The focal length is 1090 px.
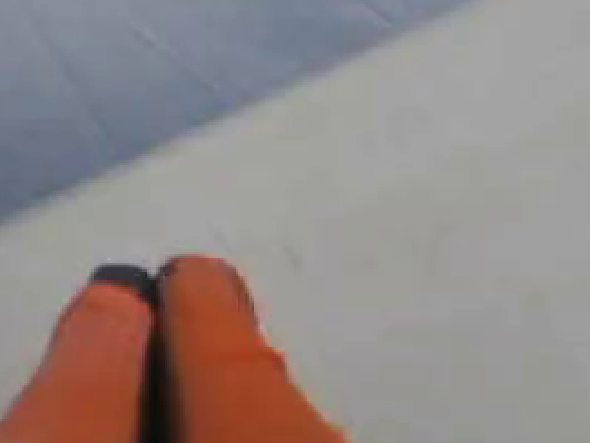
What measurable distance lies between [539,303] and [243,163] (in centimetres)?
23.7

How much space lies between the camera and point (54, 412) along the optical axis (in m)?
0.085

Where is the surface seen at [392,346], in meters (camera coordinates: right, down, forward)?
(0.039, 0.049, 0.467)

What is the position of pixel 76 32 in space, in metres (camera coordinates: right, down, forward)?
(-0.157, -0.135, 0.773)

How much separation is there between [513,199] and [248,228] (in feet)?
0.473

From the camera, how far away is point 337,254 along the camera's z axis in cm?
53.2

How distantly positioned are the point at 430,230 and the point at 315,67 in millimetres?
315

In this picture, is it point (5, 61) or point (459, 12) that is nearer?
point (459, 12)

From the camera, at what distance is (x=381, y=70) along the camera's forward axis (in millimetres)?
654

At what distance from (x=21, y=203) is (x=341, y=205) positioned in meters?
0.370

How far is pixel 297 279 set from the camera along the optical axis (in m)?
0.531

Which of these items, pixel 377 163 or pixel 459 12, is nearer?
pixel 377 163

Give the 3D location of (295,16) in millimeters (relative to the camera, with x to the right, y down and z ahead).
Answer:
(1, -146, 781)

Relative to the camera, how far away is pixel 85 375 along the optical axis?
0.298 ft

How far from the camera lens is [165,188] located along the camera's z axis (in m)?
0.662

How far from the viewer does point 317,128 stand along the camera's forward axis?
2.084 ft

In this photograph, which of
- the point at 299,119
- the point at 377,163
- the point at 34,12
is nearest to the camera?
the point at 377,163

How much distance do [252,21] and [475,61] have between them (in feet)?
0.713

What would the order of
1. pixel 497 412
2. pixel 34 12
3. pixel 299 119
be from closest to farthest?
pixel 497 412 → pixel 299 119 → pixel 34 12

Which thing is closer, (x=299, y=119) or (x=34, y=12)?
(x=299, y=119)

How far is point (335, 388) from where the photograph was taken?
1.519 feet

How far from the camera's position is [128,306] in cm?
10.3

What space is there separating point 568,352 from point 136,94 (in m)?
0.457
